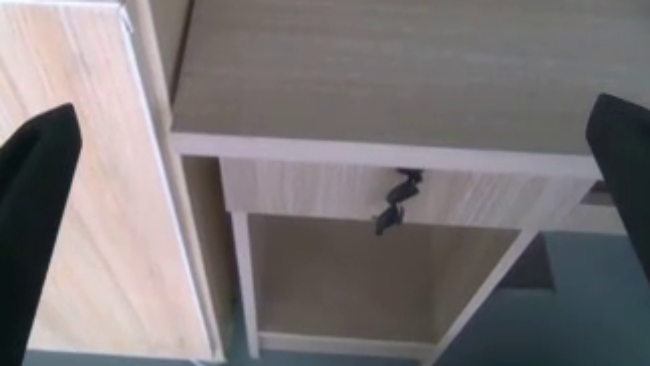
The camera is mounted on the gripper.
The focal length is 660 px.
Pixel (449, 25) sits 21 inches from the camera.
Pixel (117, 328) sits 35 inches from the camera.
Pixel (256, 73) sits 19 inches from the camera.
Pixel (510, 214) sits 23 inches from the camera.
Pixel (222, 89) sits 19 inches from the camera.
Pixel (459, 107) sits 19 inches from the camera.
